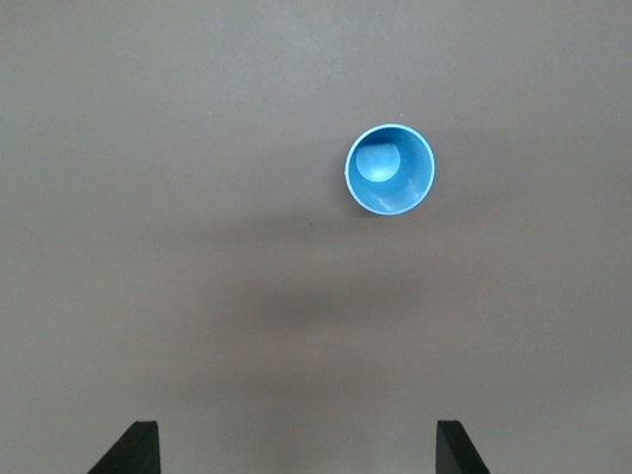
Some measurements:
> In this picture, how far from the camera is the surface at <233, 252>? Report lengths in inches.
about 21.3 in
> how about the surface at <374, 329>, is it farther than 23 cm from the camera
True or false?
true
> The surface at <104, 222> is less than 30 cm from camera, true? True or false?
false
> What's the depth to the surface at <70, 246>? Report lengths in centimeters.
about 54.2 cm
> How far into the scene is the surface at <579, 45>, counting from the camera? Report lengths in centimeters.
about 47.6 cm
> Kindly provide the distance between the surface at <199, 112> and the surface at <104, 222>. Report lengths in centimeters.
about 16.6 cm
